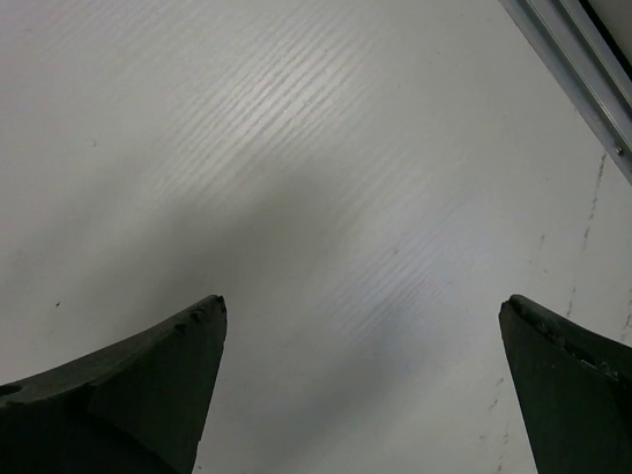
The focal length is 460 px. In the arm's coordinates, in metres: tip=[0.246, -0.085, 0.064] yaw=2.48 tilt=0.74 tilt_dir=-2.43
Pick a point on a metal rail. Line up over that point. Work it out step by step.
Metal rail: at (606, 102)
Spot straight below the gripper: (335, 261)
Offset right in the picture ≈ 0.160 m
Offset up in the picture ≈ 0.083 m
Picture right, in the arm's axes = (cos(yaw), sin(yaw)) = (cos(2.48), sin(2.48)) = (-0.789, 0.614)
Picture up, in the arm's axes = (-sin(yaw), cos(yaw)) = (-0.614, -0.789)
Move = offset right * picture right + offset up * picture up = 0.160 * (-0.789, 0.614) + 0.083 * (-0.614, -0.789) = (-0.177, 0.033) m
New position = tip + move = (0.246, -0.085) + (-0.177, 0.033) = (0.069, -0.052) m
Length of the move = sqrt((-0.177)^2 + 0.033^2) = 0.180 m
Already lined up (within 0.02 m)? 0.180 >= 0.02, so no
